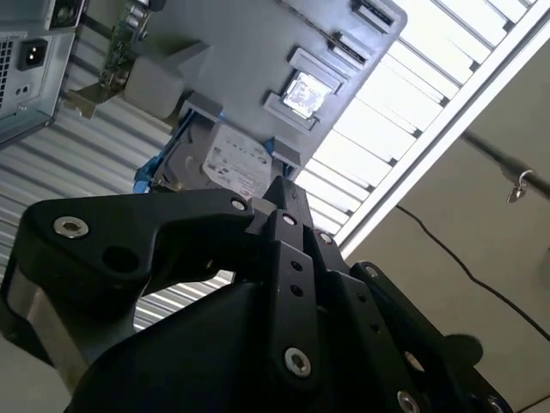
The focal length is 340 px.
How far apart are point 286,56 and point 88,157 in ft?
0.801

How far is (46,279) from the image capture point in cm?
6.6

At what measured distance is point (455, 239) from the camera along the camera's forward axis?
143.0cm

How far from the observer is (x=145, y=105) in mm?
206

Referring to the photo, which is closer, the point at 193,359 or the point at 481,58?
the point at 193,359

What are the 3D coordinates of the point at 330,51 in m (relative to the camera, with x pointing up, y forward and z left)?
(0.143, 0.312, -0.052)

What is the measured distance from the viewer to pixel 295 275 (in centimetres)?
8.7

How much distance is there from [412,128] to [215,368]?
0.357m

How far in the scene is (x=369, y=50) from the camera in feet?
1.022

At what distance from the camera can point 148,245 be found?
76mm

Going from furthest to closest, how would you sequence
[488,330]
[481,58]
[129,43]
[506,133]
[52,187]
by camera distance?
1. [488,330]
2. [506,133]
3. [52,187]
4. [481,58]
5. [129,43]

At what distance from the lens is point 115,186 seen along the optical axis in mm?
399

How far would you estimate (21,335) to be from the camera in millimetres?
75

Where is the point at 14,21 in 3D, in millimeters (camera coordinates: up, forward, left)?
(125, 228, 176)

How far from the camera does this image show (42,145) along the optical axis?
14.66 inches

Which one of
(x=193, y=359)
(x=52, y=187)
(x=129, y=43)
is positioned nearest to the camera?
(x=193, y=359)

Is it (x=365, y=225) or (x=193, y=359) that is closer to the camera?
(x=193, y=359)

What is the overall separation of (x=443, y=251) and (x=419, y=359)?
154.2cm

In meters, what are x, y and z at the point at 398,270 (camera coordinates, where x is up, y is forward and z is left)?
(-0.290, 1.518, -0.555)

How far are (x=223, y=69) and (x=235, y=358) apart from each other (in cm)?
30.5

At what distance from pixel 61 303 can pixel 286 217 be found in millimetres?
75

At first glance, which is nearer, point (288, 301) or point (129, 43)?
point (288, 301)

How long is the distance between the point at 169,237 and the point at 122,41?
23.2 cm
